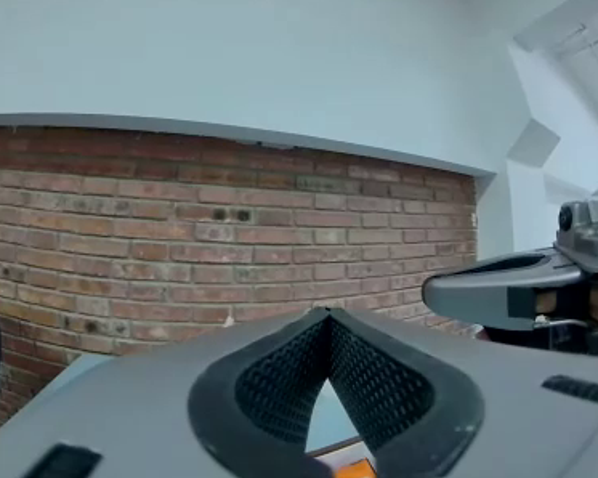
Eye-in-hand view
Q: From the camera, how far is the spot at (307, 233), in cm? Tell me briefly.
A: From the viewpoint of this photo, the spot at (307, 233) is 78.4 centimeters away.
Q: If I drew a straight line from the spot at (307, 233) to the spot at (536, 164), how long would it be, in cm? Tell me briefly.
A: The distance separating the spot at (307, 233) and the spot at (536, 164) is roughly 126.1 centimeters.
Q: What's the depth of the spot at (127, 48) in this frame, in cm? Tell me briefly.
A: Seen from the camera, the spot at (127, 48) lies at a depth of 48.1 centimeters.
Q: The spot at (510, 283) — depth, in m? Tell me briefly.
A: The z-distance from the camera to the spot at (510, 283) is 0.109 meters.
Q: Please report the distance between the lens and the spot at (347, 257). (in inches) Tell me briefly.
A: Measured from the camera, the spot at (347, 257) is 32.4 inches away.
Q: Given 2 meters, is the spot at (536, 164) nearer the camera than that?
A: yes
